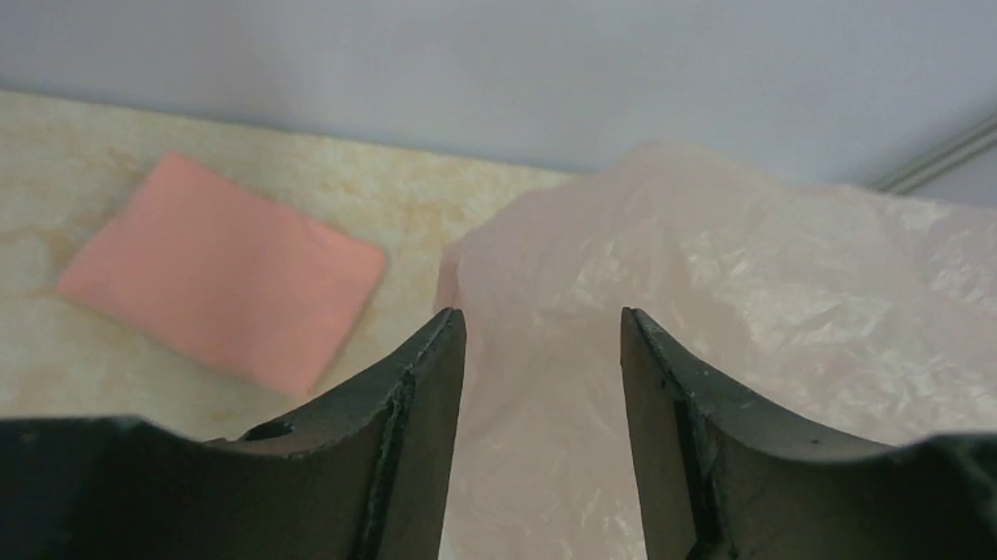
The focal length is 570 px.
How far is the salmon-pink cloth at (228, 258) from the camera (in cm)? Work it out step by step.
Real span ≈ 16.0 cm
Edge pixels: (184, 353), (258, 196)
Span in pixels = √((258 - 184)² + (353 - 196)²) = 174 px
Distance from the camera = focal length × real span / span in pixels = 570 × 16.0 / 174 = 52.4 cm
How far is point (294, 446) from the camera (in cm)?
6.2
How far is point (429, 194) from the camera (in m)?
0.68
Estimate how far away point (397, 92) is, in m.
0.61
